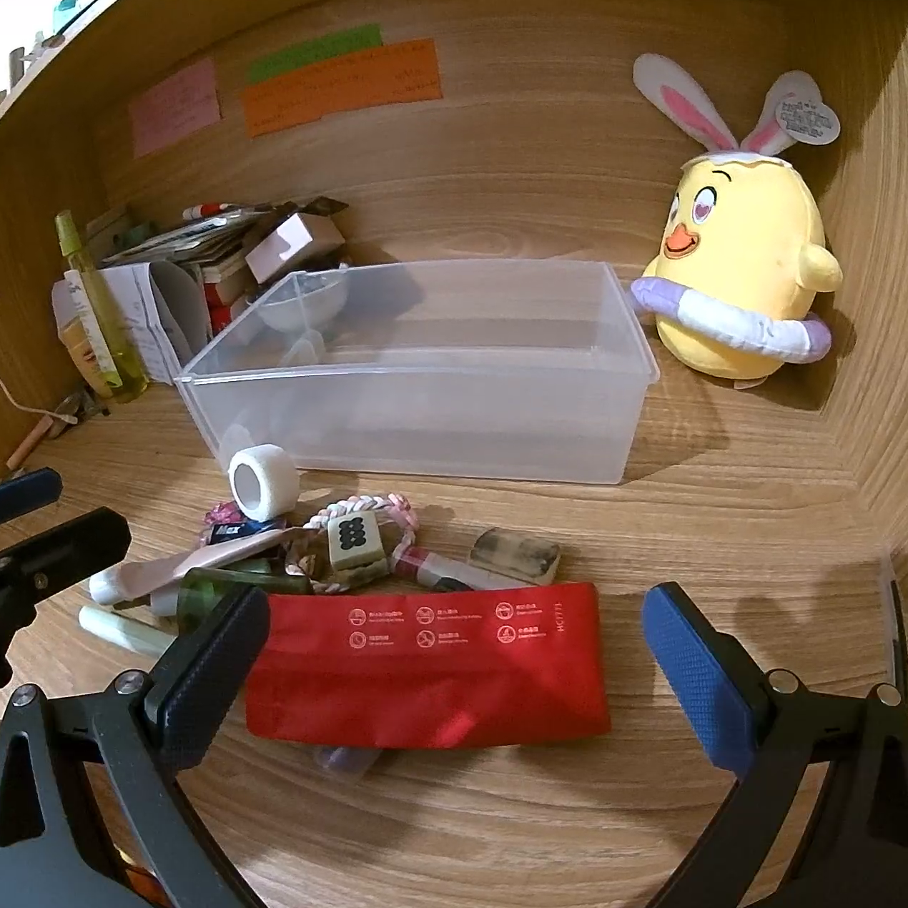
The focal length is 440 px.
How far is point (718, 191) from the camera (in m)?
0.210
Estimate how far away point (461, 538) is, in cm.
21.8
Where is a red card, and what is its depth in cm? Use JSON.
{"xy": [500, 665], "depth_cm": 13.3}
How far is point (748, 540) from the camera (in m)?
0.193
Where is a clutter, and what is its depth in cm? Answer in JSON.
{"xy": [527, 558], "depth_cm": 19.2}
